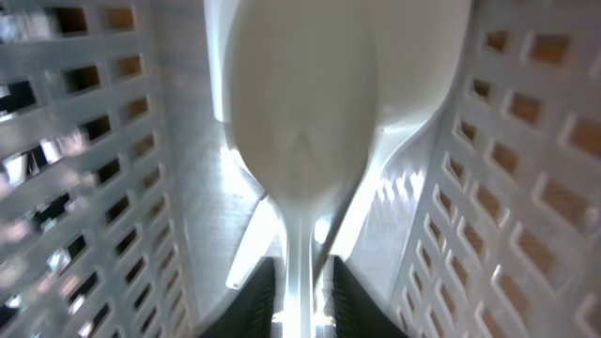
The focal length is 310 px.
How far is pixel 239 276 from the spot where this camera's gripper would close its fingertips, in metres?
0.072

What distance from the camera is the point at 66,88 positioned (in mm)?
74

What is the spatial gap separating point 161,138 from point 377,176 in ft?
0.287

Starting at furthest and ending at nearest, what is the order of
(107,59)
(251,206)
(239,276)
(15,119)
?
(239,276) → (251,206) → (107,59) → (15,119)

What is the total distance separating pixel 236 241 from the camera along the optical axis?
0.481 ft

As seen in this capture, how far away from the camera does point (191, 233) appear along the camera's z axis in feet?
0.475

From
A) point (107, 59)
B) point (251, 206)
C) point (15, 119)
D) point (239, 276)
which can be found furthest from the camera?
point (239, 276)

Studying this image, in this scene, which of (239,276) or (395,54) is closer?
(395,54)

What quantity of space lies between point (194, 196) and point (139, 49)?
6.3 cm

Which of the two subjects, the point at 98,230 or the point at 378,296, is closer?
the point at 98,230

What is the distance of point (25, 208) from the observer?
0.067 meters

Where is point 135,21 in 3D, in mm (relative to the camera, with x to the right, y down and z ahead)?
(-52, -47, 97)

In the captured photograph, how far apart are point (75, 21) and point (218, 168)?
6.8 cm

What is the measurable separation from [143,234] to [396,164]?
10.2 cm

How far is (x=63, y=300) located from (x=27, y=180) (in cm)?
3.5

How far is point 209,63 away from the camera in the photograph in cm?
10.8

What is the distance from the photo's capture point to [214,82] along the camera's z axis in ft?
0.363

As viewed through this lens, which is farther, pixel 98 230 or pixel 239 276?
pixel 239 276

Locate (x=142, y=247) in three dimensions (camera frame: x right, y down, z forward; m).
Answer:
(-0.059, 0.030, 0.114)

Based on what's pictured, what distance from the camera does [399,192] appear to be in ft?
0.424

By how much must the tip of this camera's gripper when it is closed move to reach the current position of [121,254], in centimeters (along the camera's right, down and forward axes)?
(-5.9, -0.5, 0.8)

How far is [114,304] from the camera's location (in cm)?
10.1

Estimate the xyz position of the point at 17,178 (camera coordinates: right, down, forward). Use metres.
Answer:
(-0.060, 0.002, 0.065)

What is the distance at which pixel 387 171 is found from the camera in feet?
0.407

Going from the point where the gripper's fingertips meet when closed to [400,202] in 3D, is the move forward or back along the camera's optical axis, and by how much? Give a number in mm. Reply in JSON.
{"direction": "forward", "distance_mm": 36}

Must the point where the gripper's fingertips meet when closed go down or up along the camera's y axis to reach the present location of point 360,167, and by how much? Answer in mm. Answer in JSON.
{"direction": "up", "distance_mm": 35}
